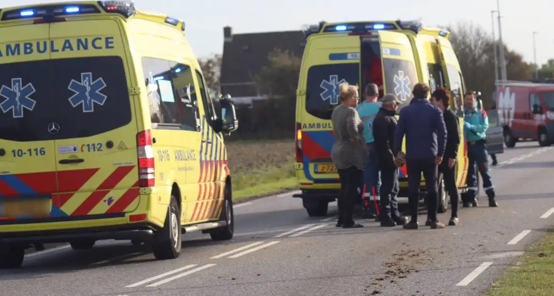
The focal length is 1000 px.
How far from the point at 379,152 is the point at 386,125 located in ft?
1.26

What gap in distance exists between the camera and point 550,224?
13.3 meters

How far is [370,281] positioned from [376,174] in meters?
5.26

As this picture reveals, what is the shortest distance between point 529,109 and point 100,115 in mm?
34100

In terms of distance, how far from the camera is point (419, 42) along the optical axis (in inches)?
621

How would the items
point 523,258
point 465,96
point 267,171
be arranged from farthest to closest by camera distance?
point 267,171 > point 465,96 > point 523,258

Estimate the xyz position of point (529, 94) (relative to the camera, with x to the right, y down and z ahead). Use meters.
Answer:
(10.53, -2.24, 41.78)

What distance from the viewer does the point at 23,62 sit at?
33.0 feet

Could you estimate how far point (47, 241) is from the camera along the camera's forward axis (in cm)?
998

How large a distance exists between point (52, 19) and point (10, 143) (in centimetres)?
131

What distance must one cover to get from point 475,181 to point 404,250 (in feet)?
19.6

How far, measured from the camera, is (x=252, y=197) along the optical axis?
69.5 feet

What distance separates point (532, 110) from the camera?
4153cm

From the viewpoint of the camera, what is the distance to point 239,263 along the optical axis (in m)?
10.3

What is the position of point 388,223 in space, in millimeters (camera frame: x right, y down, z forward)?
(1502, 1019, 13547)

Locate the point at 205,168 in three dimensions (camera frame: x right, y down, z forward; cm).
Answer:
(-87, 25, 1220)

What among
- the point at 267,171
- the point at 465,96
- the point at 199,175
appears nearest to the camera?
the point at 199,175

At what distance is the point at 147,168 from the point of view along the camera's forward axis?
32.6 feet

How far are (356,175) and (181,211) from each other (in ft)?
10.6

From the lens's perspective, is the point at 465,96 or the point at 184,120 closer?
the point at 184,120

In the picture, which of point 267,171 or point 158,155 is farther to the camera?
point 267,171

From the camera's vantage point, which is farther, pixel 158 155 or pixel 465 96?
pixel 465 96

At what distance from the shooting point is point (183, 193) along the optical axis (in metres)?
11.2
